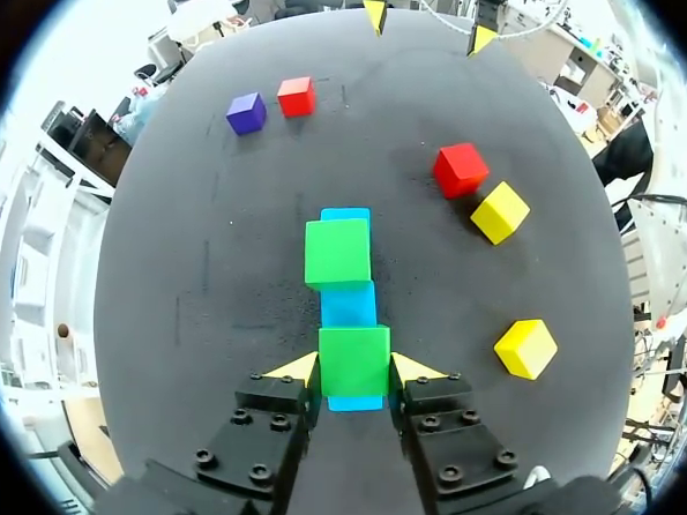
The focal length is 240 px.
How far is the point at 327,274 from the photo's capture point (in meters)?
0.110

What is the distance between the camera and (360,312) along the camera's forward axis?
13.3 centimetres

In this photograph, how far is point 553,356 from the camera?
13.3 cm

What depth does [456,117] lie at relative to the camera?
0.205m

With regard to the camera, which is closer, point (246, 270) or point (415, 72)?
point (246, 270)

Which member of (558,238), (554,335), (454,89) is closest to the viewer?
(554,335)

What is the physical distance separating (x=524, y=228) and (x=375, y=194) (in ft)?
0.440

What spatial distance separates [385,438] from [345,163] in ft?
0.712

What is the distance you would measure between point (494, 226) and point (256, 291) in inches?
7.16

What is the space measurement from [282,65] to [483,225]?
1.092 feet

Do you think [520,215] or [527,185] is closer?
[520,215]

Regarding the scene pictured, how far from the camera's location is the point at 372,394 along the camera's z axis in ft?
0.294

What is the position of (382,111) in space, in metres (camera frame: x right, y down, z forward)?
(0.038, -0.148, 0.212)

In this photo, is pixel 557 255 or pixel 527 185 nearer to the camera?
pixel 557 255

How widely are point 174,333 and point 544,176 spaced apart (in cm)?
38.8

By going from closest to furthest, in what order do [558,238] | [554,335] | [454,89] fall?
[554,335]
[558,238]
[454,89]

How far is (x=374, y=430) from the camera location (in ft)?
0.449

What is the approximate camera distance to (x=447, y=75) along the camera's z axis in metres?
0.229

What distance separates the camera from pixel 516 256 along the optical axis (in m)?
0.161

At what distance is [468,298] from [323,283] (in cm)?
11.0

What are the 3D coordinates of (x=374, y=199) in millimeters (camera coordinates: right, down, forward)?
(24, -45, 184)

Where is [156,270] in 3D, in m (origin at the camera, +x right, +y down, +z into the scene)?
(-0.183, 0.011, 0.185)

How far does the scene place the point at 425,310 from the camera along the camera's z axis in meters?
0.158
